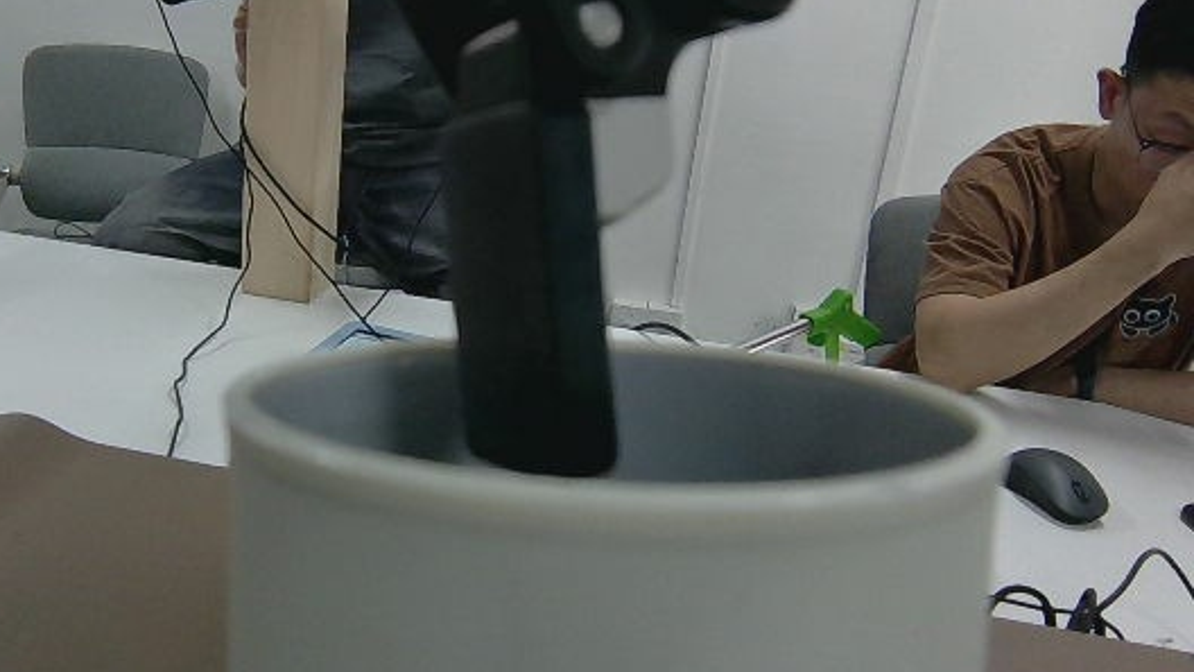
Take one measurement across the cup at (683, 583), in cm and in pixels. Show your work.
Real size ≈ 7.9 cm
Edges: (231, 583), (987, 583)
Size in pixels = 987 − 231 = 756 px
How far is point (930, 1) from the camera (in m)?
2.27
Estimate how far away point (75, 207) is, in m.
2.47
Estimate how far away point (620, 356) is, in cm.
17.1
